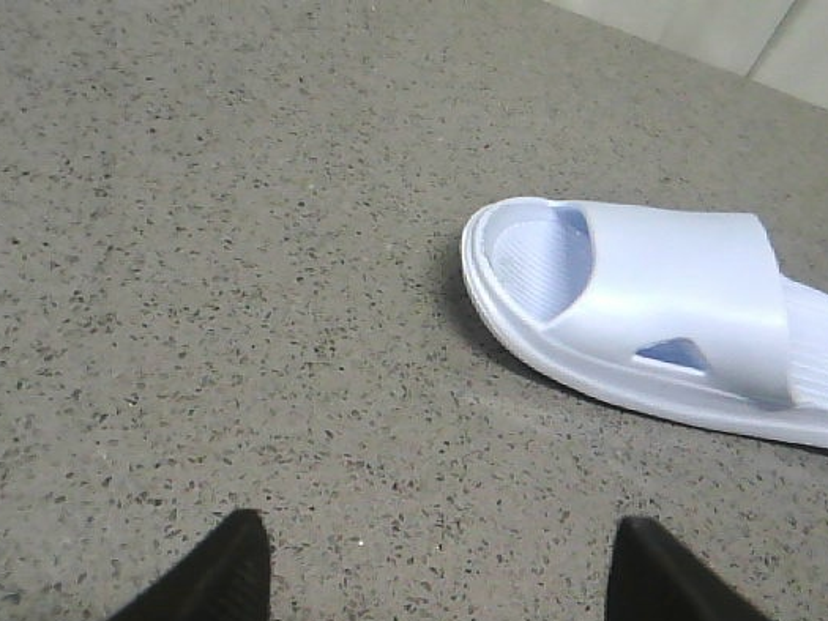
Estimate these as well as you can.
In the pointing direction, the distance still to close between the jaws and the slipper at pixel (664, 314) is 0.183 metres.
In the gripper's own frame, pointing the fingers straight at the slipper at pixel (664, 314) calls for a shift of 0.086 metres to the right and 0.020 metres down.
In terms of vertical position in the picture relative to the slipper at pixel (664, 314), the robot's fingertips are further down.
